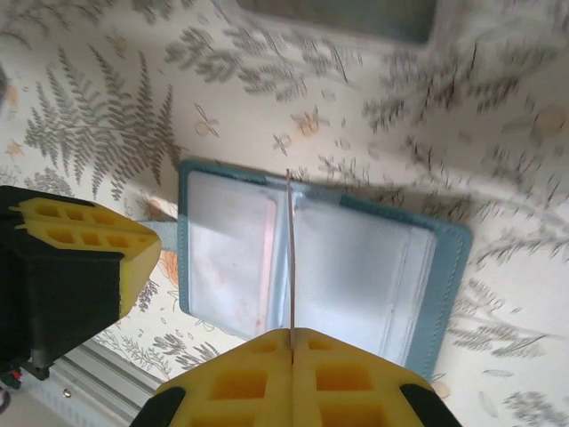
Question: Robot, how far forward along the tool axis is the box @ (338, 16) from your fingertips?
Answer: About 0.101 meters.

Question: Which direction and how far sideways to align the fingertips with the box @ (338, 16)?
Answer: Right by 0.022 meters.

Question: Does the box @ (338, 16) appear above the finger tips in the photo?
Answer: Yes.

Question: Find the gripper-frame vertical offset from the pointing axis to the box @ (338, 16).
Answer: Up by 0.086 meters.

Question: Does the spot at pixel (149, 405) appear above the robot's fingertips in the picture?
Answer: No.

